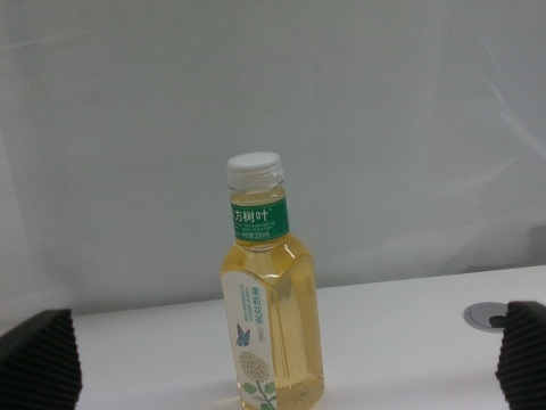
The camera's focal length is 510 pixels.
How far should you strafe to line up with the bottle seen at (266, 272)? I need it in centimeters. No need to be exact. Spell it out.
left: one centimetre
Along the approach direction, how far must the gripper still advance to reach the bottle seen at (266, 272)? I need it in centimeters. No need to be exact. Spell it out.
twenty-two centimetres
